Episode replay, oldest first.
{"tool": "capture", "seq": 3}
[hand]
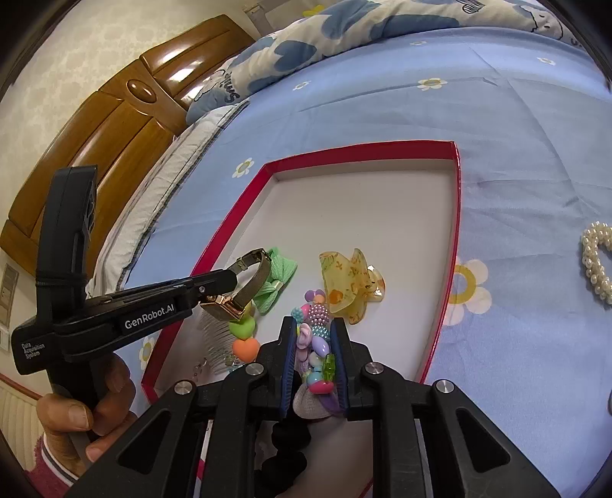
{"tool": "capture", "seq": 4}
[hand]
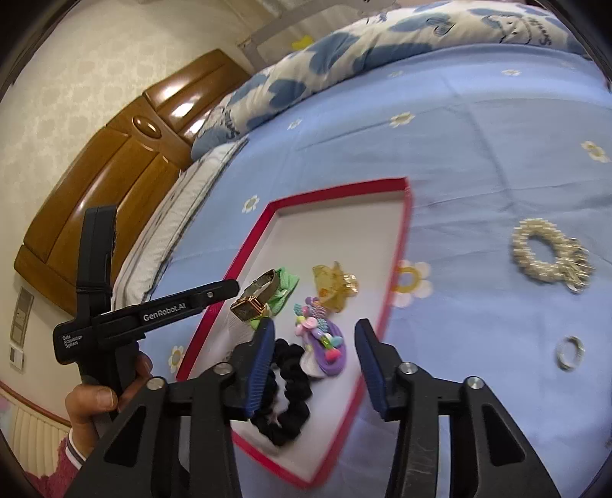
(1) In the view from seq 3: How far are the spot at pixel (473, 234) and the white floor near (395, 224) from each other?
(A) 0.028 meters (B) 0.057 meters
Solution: B
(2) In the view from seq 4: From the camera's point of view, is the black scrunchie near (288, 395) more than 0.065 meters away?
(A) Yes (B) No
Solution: A
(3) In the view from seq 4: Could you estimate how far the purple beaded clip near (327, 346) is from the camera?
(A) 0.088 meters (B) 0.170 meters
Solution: B
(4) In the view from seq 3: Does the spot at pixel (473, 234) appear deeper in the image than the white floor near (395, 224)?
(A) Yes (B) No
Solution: B
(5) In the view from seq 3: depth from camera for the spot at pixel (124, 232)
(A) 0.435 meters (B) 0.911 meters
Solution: A
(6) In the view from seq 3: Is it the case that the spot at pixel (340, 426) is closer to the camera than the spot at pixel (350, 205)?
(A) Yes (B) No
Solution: A
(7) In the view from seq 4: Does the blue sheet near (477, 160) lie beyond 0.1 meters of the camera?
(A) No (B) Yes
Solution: B
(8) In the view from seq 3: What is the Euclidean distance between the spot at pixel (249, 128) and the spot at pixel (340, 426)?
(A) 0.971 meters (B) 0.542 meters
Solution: B
